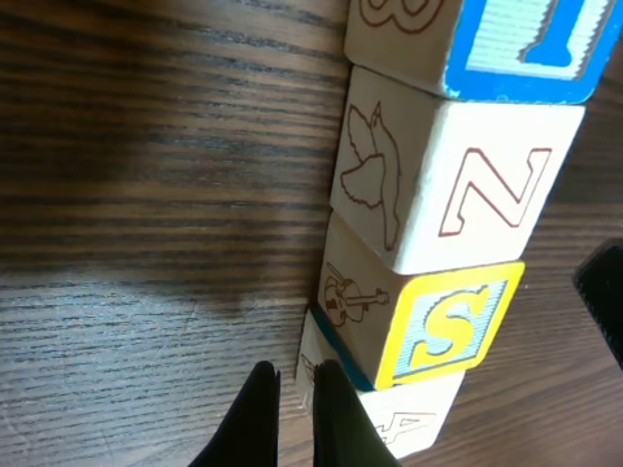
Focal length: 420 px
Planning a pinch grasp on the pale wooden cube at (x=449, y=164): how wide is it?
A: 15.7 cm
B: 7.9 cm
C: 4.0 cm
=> C
